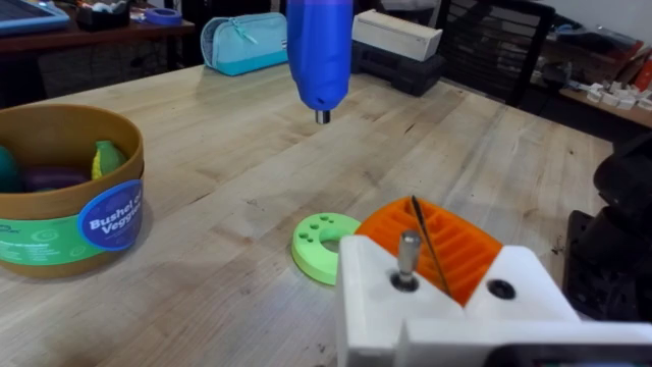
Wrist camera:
how far is it the surface at (x=38, y=269) to the surface at (x=602, y=179)
(in cm) Round it. -> 52 cm
What's the distance from my viewpoint to the spot located at (x=408, y=258), in cm? Round it. -> 11 cm
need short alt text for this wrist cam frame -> A gripper with an orange ribbed pad hovers over a tabletop with a green ring, a blue cylindrical object and a tub of toy vegetables.
The wooden table located at (x=224, y=174) is how far from the camera, in cm? Round it. -> 44 cm
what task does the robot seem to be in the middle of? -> Possibly picking up or placing an object
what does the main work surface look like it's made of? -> Light wood
Roughly how far is the spot located at (x=408, y=258) from the wooden table located at (x=224, y=174) in the actual scene, in cm? Round it. -> 37 cm
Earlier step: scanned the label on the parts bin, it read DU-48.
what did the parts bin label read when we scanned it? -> DU-48
